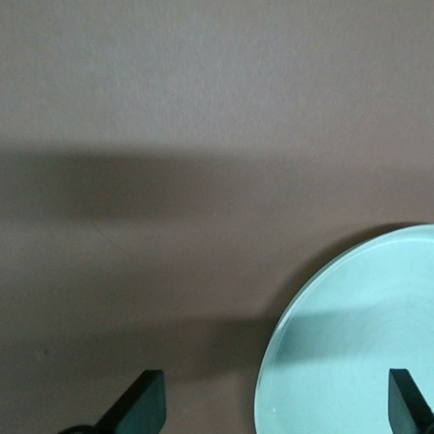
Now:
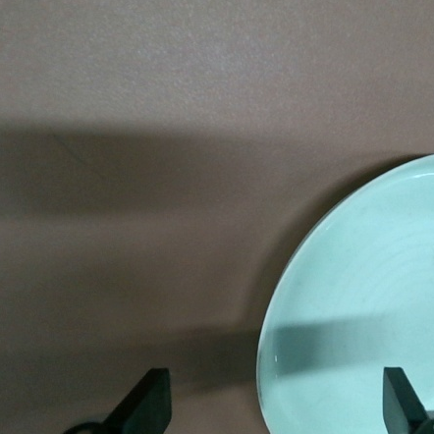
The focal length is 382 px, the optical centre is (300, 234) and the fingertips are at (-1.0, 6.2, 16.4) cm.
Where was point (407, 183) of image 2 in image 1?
[383, 247]
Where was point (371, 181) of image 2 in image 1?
[350, 248]
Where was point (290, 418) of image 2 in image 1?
out of view
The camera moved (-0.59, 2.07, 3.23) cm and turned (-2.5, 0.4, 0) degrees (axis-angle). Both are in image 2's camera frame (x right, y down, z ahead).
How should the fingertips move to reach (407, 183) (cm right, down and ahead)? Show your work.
Same point in image 1: (383, 247)
Lens distortion: small
Without the rotation = (383, 247) rotated by (2.5, -0.4, 0) degrees = (380, 230)
Shift in y = 230 − 183 = 47 px
Pixels from centre = 230 − 234 = -4 px
Depth = (focal length × move down − pixels from centre × move ahead) ÷ shift = (382 × 2.07 − (-4) × 3.23) ÷ 47 = (790.74 − (-12.92)) ÷ 47 = 803.66 ÷ 47 = 17.1 cm
Right of the camera = (x − centre x) × depth ÷ focal length = (407 − 300) × 17.1 ÷ 382 = 4.8 cm
Down from the camera = (y − centre y) × depth ÷ focal length = (183 − 234) × 17.1 ÷ 382 = -2.3 cm
From the fingertips = (right, down, depth) − fingertips = (4.8, -2.3, 17.1) − (-1.0, 6.2, 16.4) = (5.8, -8.5, 0.7) cm
Between the fingers? no
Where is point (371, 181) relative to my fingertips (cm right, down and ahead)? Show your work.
Same point in image 1: (350, 248)
Lens distortion: small
Without the rotation = (350, 248) rotated by (2.5, -0.4, 0) degrees = (347, 231)
Shift in y = 231 − 181 = 50 px
Pixels from centre = 231 − 234 = -3 px
Depth = (focal length × move down − pixels from centre × move ahead) ÷ shift = (382 × 2.07 − (-3) × 3.23) ÷ 50 = (790.74 − (-9.69)) ÷ 50 = 800.43 ÷ 50 = 16.0 cm
Right of the camera = (x − centre x) × depth ÷ focal length = (371 − 300) × 16.0 ÷ 382 = 3.0 cm
Down from the camera = (y − centre y) × depth ÷ focal length = (181 − 234) × 16.0 ÷ 382 = -2.2 cm
From the fingertips = (right, down, depth) − fingertips = (3.0, -2.2, 16.0) − (-1.0, 6.2, 16.4) = (4.0, -8.4, -0.4) cm
Between the fingers? no
